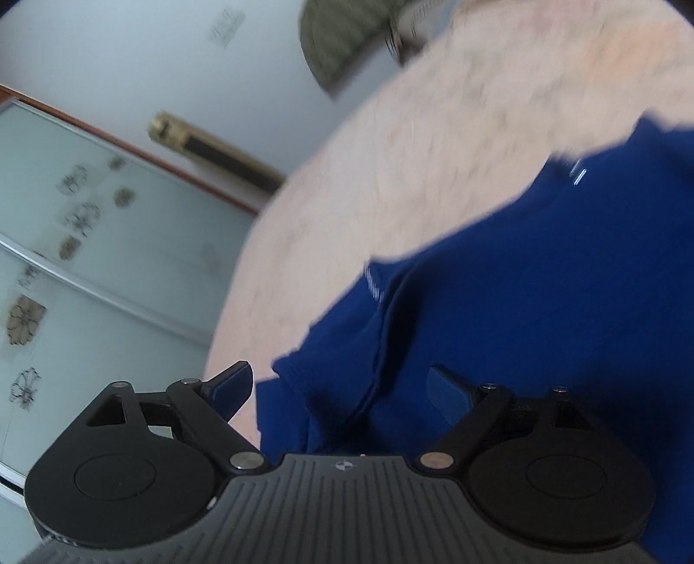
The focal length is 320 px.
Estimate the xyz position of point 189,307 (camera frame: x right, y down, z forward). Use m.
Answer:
(-0.606, 0.068, 1.165)

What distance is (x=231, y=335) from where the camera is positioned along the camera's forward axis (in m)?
0.574

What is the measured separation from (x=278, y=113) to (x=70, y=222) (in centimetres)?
101.2

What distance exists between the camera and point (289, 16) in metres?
0.922

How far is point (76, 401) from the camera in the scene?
0.707m

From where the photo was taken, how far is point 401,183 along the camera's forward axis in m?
0.313

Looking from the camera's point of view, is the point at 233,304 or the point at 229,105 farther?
the point at 229,105

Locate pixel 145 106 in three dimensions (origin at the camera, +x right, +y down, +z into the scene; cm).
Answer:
(-95.5, -88.6, 114.8)

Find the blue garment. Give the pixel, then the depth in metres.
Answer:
[520,303], 0.154 metres

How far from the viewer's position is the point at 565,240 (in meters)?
0.139

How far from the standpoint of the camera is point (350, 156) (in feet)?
1.509

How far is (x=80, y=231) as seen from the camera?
95.0 centimetres

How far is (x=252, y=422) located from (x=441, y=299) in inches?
11.13

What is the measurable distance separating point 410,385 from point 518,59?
0.318 m

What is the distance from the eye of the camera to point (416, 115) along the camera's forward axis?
34.7 centimetres

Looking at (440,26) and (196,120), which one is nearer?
(440,26)

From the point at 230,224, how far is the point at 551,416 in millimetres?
1659

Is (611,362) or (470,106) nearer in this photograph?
(611,362)
